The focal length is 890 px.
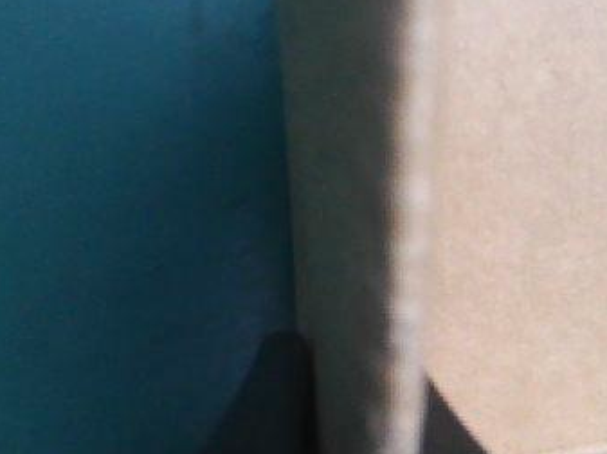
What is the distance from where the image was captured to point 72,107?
21.3cm

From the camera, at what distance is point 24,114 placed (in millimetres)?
212

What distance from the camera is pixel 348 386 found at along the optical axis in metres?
0.09

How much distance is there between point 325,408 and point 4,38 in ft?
0.48

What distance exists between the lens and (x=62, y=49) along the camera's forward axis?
209 mm

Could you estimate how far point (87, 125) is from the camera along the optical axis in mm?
214

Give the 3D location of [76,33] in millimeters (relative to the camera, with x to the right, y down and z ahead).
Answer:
(-53, -45, 208)

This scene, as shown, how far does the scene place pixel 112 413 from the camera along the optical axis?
23.5 cm

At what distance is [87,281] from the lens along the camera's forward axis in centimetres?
22.5

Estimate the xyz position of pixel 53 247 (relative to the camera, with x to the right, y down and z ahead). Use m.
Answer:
(-0.061, 0.005, 0.222)

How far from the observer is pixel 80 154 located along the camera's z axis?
21.6 cm

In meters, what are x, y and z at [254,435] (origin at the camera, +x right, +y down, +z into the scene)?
(-0.005, 0.021, 0.091)

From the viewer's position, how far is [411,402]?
83 millimetres
